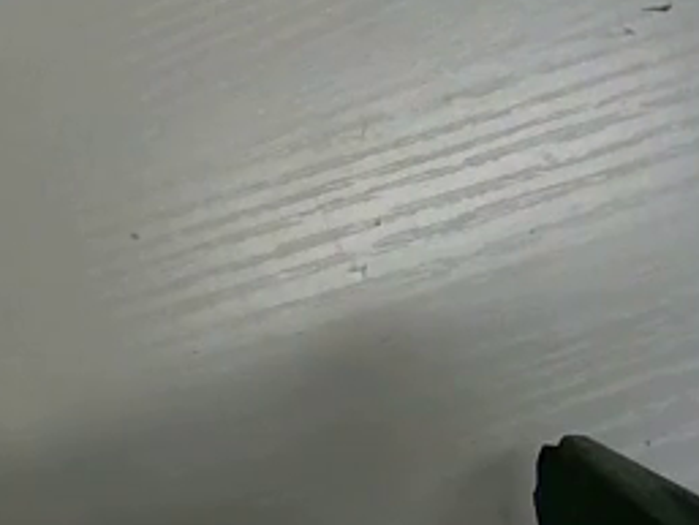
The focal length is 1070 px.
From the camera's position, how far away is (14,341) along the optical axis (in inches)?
6.90

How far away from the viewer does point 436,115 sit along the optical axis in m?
0.178

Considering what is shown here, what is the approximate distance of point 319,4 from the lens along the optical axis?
17.9 cm

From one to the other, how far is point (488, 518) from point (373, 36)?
0.080 metres

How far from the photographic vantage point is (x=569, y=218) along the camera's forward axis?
17.7 centimetres

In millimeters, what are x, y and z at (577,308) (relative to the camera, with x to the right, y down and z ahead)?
(36, 8, 176)

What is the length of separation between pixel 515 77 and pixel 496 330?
0.135 ft

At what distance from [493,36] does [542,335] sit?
0.049 m

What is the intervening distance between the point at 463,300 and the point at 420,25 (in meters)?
0.045

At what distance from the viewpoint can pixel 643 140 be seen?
0.177 m

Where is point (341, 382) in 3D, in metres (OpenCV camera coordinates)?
(-0.002, 0.020, 0.175)

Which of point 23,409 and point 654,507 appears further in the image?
point 23,409

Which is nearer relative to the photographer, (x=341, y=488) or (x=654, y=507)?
(x=654, y=507)

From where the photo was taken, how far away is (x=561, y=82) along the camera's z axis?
17.8cm

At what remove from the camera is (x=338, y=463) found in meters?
0.174

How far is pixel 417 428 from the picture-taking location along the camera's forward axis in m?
0.175

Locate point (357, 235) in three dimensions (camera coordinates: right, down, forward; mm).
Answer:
(1, -4, 177)

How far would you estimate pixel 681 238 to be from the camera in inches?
6.95

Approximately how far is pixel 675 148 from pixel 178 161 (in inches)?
3.16

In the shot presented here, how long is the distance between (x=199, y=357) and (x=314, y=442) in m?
0.023

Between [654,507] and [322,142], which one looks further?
[322,142]
